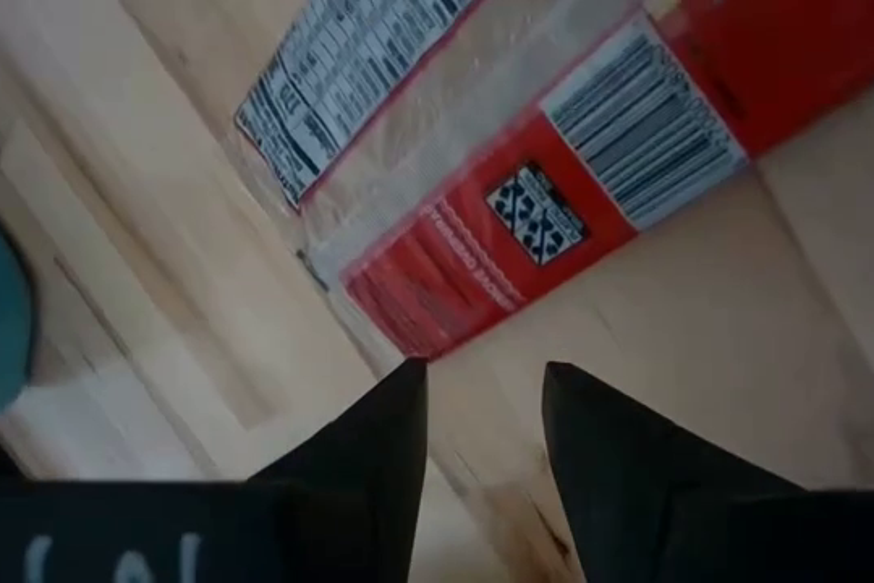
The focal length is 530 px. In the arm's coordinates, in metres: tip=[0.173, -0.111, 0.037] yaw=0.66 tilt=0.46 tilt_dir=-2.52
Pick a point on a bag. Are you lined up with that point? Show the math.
Bag: at (572, 154)
Where the gripper would land: (559, 310)
Offset right in the image ≈ 0.002 m
Offset up in the image ≈ 0.044 m
Image right, in the arm's axes = (cos(yaw), sin(yaw)) = (cos(0.66), sin(0.66)) = (0.790, 0.613)
Image up, in the arm's axes = (-sin(yaw), cos(yaw)) = (-0.613, 0.790)
Move = offset right · image right + offset up · image up = 0.002 · (0.790, 0.613) + 0.044 · (-0.613, 0.790) = (-0.025, 0.036) m
Goal = tip + move = (0.173, -0.111) + (-0.025, 0.036) = (0.148, -0.075) m
Length of the move = √((-0.025)² + 0.036²) = 0.044 m
Lined up (within 0.02 m)? 0.044 ≥ 0.02, so no
